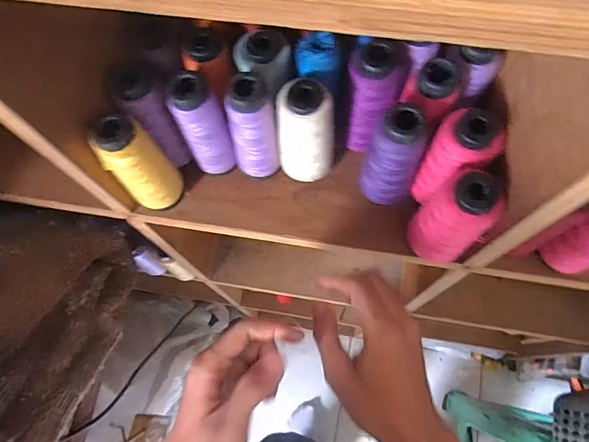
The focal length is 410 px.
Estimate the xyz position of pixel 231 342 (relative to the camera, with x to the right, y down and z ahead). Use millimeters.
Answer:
(-44, 85, 289)

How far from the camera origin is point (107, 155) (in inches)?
12.40

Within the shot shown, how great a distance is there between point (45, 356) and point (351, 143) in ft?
1.283

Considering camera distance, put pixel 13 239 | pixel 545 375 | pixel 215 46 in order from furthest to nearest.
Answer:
1. pixel 545 375
2. pixel 13 239
3. pixel 215 46

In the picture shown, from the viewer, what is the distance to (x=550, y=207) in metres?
0.244

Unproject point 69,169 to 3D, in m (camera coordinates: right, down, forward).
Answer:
(-0.178, -0.041, 0.327)

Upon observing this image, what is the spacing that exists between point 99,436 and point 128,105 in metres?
0.887

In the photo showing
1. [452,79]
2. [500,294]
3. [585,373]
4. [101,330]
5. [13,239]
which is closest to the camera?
[452,79]

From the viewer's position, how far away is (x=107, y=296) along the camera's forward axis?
20.41 inches

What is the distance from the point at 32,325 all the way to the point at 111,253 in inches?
4.62

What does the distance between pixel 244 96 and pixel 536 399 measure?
1269 millimetres

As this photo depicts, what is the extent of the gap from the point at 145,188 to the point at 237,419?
0.206 metres

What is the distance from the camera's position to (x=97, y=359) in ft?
1.655

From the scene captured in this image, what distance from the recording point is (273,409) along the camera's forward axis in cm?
122.0

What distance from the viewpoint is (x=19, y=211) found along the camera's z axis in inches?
18.59

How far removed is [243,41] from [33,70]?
0.154 meters

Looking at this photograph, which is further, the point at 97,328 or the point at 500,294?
the point at 500,294

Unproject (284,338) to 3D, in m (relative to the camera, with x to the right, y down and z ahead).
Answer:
(-0.007, 0.086, 0.301)

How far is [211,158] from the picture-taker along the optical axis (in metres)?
0.388

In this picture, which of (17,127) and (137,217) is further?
(137,217)

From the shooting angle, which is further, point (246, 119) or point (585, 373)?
point (585, 373)

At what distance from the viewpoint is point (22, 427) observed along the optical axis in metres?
0.415

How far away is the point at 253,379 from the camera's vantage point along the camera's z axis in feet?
0.894
